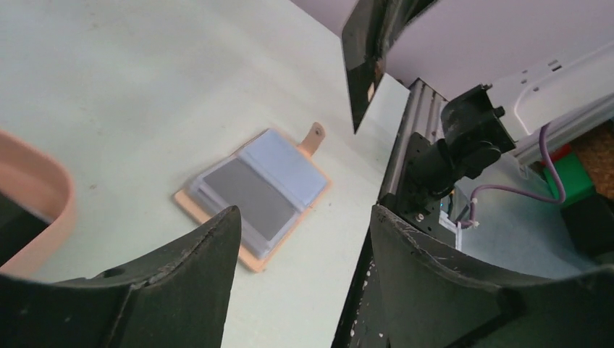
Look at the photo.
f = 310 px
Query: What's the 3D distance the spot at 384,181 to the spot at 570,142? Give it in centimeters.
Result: 50.2 centimeters
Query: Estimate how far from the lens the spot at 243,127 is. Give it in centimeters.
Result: 37.4 centimeters
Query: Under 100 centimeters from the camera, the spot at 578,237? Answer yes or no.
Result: yes
